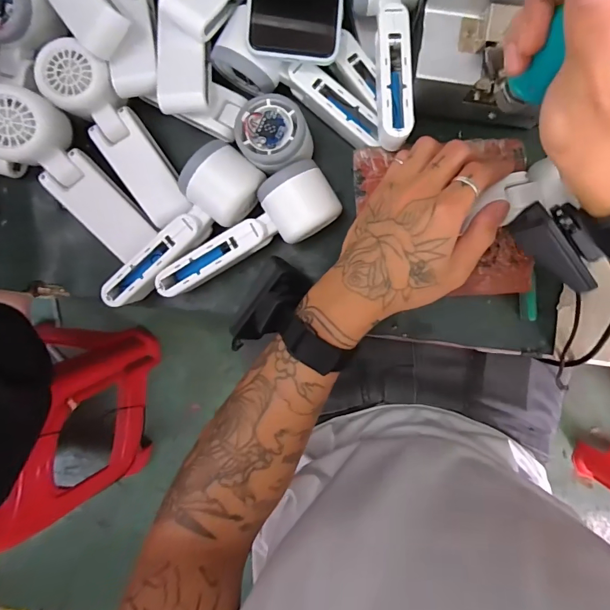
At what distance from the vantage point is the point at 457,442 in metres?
0.476

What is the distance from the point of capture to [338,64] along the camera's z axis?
33.0cm

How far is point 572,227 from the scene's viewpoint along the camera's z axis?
0.841 feet

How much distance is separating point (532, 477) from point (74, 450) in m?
1.077

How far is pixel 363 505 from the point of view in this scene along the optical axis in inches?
13.78

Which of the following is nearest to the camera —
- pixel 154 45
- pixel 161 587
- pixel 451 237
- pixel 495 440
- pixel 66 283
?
pixel 451 237

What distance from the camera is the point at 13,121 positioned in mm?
329

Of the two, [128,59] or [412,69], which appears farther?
[128,59]

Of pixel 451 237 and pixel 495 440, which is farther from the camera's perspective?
pixel 495 440

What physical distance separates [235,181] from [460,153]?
0.180m

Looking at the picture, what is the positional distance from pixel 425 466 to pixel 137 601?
24.1 centimetres

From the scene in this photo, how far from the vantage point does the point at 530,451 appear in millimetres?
515

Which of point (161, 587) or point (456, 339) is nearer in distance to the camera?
point (161, 587)

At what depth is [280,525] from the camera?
44.3 cm

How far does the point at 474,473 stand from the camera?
16.15 inches

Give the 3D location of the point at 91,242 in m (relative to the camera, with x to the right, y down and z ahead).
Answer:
(-0.179, -0.057, 0.377)

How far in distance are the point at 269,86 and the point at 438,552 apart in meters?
0.377

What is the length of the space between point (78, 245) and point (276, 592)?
1.035 feet

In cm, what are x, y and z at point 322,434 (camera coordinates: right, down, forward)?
(2.7, 14.8, 52.7)

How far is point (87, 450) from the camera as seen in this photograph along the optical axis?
1.200m

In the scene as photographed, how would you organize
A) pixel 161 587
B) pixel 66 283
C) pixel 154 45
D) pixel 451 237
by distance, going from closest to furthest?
pixel 451 237
pixel 161 587
pixel 154 45
pixel 66 283

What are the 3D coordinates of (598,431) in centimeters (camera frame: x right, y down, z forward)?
(77.0, 32.2, 107.8)

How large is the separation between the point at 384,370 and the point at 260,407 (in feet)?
0.858
